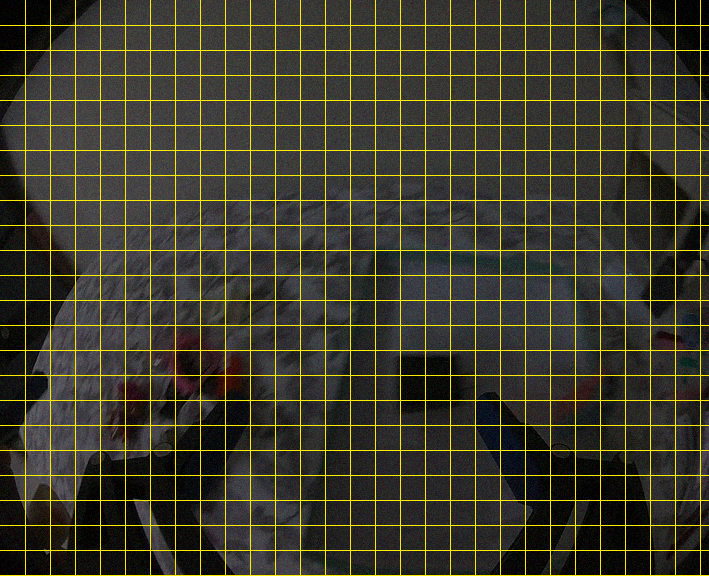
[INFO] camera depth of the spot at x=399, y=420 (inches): 8.1
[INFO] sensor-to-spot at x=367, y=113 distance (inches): 13.8
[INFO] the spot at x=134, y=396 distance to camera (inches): 8.7
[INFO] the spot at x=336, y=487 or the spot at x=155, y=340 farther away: spot at x=155, y=340
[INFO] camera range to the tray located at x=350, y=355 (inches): 9.3
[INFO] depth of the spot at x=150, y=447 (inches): 8.1
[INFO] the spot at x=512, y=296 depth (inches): 10.2
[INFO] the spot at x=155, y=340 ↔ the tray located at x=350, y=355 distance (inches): 9.3
